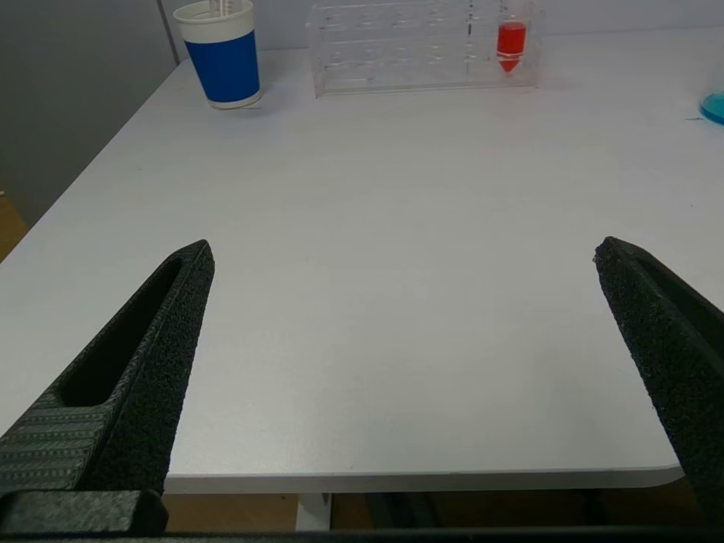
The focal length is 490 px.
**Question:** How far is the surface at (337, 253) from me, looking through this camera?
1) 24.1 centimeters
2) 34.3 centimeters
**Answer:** 2) 34.3 centimeters

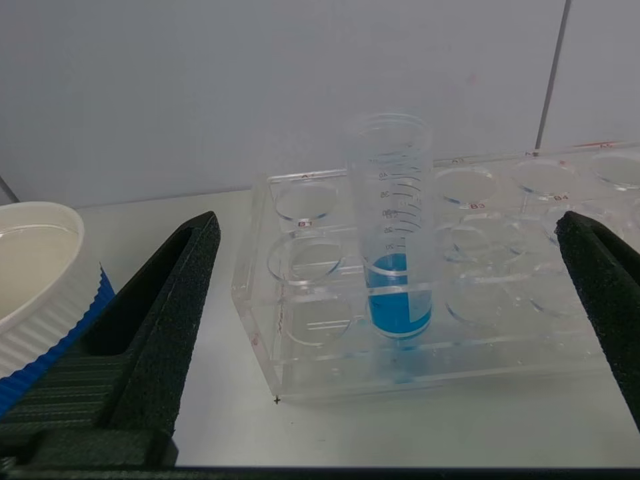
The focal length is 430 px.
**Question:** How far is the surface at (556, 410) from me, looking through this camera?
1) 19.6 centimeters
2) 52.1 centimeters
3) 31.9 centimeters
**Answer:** 1) 19.6 centimeters

